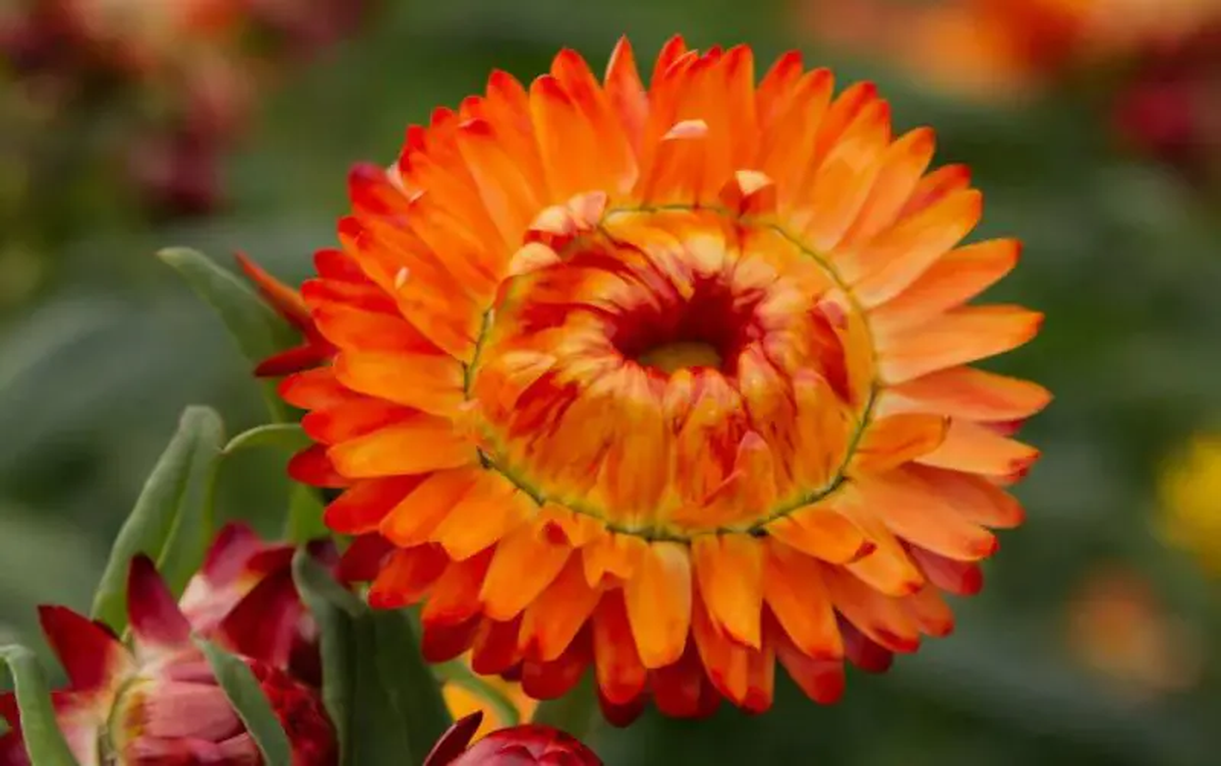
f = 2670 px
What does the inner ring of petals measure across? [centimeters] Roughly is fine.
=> 3 centimeters
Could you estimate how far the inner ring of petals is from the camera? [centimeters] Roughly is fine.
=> 20 centimeters
